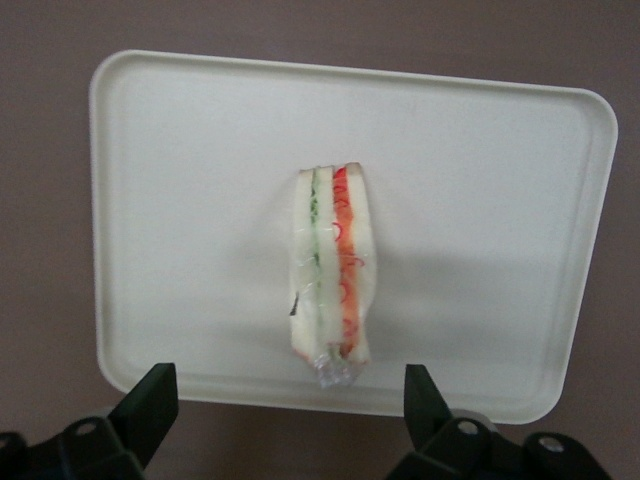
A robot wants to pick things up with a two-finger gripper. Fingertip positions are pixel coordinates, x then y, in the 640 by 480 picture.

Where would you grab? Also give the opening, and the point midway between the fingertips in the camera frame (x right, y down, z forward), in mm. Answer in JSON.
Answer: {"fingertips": [[276, 269], [388, 268]], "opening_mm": 80, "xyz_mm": [7, 17, 276]}

